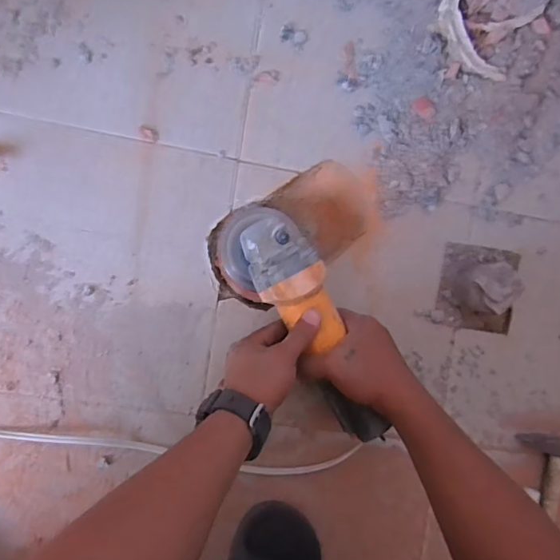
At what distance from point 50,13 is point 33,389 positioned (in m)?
0.413

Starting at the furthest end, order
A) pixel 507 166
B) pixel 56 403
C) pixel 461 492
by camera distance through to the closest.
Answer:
pixel 507 166 > pixel 56 403 > pixel 461 492

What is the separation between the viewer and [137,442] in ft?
1.685

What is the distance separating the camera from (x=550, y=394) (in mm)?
631

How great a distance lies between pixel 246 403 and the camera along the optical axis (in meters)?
0.404

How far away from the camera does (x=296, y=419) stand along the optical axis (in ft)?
1.828

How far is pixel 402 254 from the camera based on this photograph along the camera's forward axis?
1.950ft

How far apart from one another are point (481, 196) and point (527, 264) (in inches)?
4.37

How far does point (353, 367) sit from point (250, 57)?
0.374 m

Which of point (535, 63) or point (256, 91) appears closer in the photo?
point (256, 91)

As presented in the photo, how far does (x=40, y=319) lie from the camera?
0.498 metres

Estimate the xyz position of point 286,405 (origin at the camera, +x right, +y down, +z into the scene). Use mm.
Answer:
(7, 154, 558)

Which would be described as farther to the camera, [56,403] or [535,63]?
[535,63]

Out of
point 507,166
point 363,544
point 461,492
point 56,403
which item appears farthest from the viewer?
point 507,166

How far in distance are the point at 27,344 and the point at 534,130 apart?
66.4 centimetres

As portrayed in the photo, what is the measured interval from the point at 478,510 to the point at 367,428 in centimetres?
14.0

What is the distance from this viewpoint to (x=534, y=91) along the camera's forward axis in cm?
63.5

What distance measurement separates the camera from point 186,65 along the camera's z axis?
0.551 m

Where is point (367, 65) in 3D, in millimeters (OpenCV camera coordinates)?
(101, -252, 595)

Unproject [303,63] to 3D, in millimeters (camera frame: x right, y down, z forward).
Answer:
(26, -249, 579)

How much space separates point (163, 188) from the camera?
21.04 inches

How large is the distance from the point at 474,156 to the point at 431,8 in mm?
184
